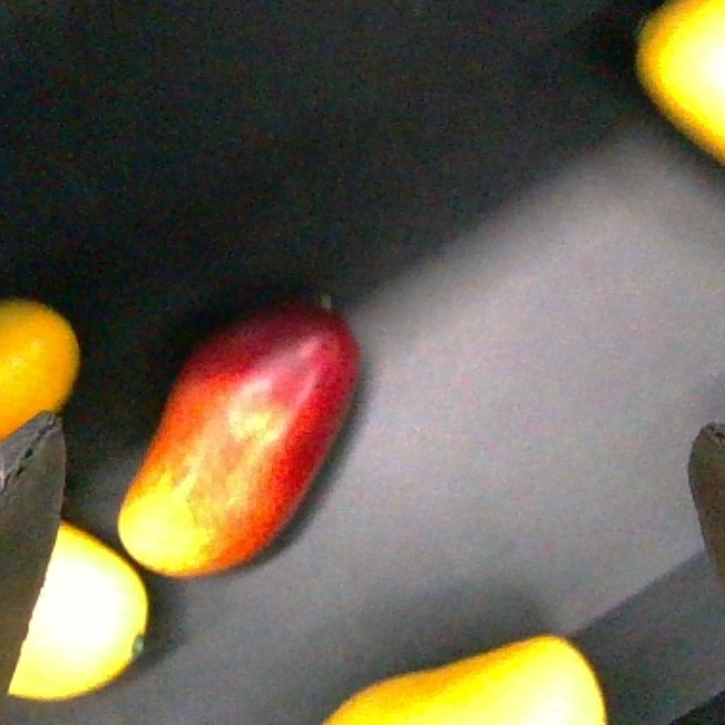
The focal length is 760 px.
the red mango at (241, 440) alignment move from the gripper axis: 3 centimetres left and 12 centimetres down
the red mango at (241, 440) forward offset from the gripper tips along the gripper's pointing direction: 13 centimetres
